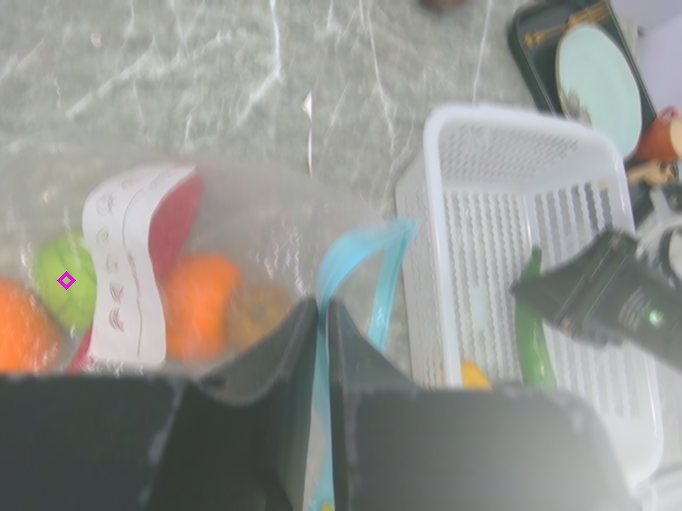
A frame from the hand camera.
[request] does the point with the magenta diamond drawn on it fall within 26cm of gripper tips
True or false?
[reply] True.
